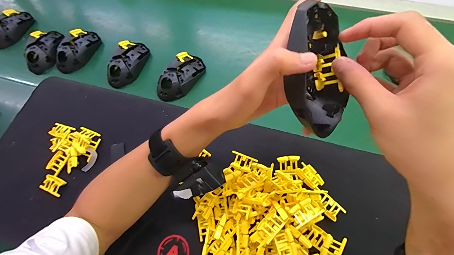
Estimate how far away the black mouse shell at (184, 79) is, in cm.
46.1
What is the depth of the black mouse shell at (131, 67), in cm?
48.7
